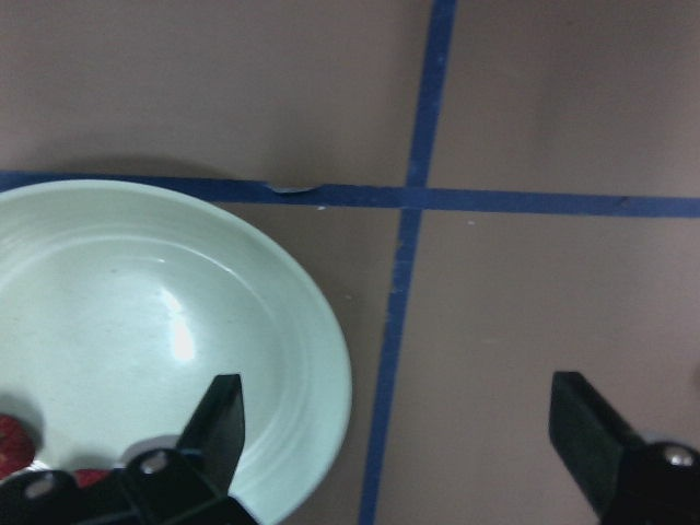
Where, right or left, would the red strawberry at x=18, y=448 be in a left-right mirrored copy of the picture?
right

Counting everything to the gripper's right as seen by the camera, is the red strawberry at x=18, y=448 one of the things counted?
no

